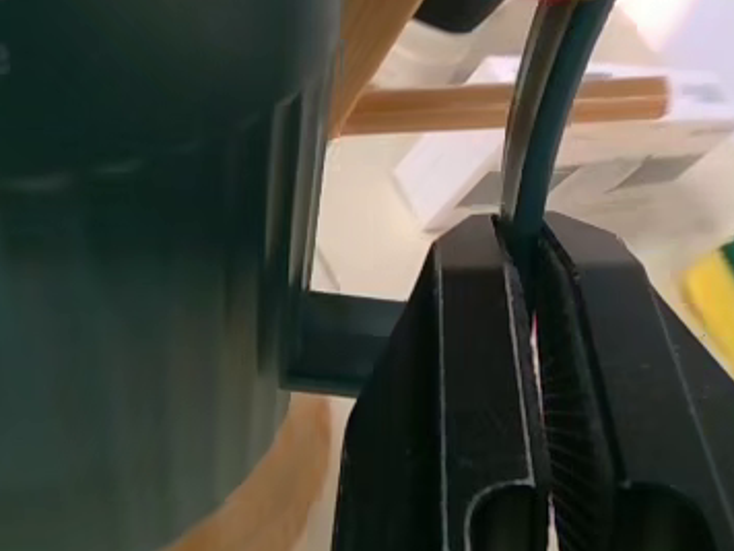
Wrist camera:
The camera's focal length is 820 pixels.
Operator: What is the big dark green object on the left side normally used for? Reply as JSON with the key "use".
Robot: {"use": "holding drinks"}
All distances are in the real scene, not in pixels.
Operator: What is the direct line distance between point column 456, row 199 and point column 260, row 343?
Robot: Looks like 11.4 inches.
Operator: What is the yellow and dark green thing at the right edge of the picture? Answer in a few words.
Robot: a blurry object, possibly a sponge
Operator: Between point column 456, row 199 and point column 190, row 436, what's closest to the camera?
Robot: Closer: point column 190, row 436
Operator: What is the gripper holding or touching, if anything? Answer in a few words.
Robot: the mug's handle
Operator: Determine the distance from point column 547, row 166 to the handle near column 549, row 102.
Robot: Looks like 0.3 inches.
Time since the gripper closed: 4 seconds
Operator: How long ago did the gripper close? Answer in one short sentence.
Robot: The gripper closed 4 seconds ago.
